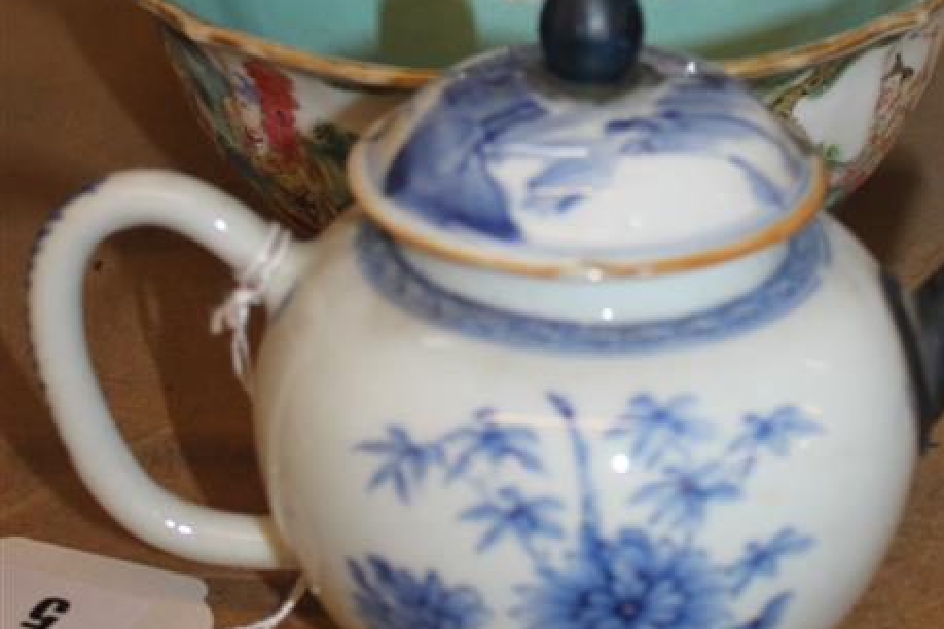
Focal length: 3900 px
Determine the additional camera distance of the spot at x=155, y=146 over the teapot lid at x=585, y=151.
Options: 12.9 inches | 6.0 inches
12.9 inches
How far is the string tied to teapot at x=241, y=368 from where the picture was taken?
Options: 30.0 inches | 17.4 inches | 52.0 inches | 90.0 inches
30.0 inches
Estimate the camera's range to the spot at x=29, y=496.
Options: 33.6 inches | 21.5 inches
33.6 inches
